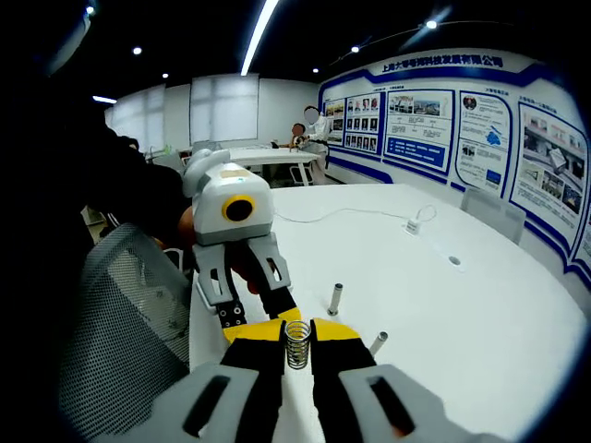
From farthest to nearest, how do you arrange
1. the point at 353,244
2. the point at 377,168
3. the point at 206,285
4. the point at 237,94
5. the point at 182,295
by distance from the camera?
the point at 237,94 > the point at 377,168 > the point at 353,244 > the point at 182,295 > the point at 206,285

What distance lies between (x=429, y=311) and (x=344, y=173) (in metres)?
3.903

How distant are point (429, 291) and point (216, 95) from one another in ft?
16.385

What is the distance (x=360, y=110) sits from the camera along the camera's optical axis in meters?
2.939

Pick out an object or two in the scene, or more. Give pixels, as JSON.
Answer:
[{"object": "spring", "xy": [296, 344]}]

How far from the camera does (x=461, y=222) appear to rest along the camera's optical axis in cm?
62.8

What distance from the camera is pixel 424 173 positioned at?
2076mm

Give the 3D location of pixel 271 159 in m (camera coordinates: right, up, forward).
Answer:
(-0.308, 0.788, 2.105)

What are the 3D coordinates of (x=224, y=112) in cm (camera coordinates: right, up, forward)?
(-172.2, 270.3, 370.3)

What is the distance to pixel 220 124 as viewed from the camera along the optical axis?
3788 millimetres

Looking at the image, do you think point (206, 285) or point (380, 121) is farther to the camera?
point (380, 121)

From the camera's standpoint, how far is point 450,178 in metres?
1.712

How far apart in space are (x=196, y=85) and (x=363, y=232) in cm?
496.6

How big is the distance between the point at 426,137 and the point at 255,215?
8.668 ft

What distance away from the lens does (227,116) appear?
3.776 m

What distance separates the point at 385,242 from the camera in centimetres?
47.3

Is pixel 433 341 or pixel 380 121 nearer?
pixel 433 341

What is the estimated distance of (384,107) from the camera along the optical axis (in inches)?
94.68
